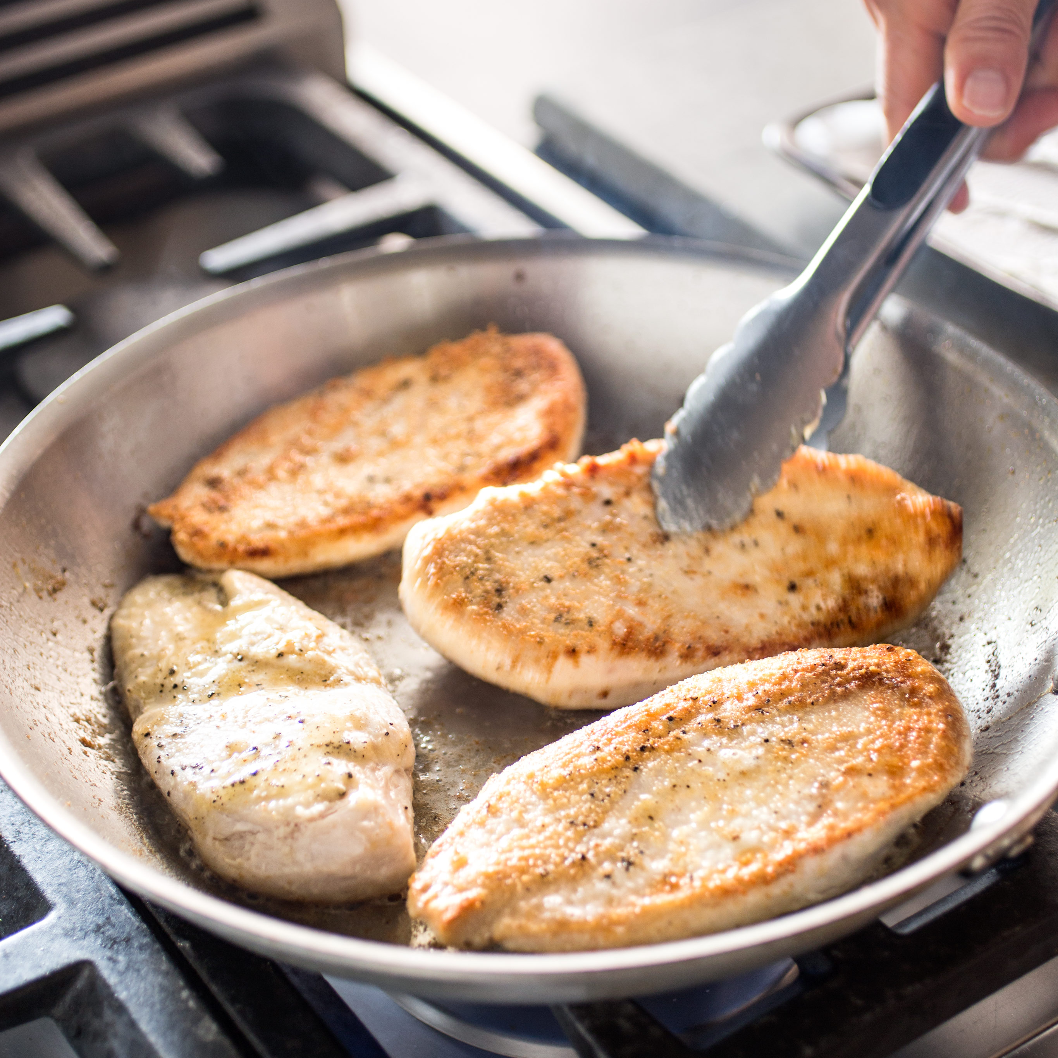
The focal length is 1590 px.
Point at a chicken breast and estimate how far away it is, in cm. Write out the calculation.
Location: (658, 589)
Edges: (404, 602), (959, 543)
Size in pixels = sqrt((959 - 404)**2 + (602 - 543)**2) = 558 px
Physical size ~ 16.0 cm
Distance from the camera = focal length * physical size / size in pixels = 1590 * 16.0 / 558 = 45.6 cm
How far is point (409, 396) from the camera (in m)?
0.544
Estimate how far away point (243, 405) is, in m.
0.538
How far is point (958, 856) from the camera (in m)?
0.344
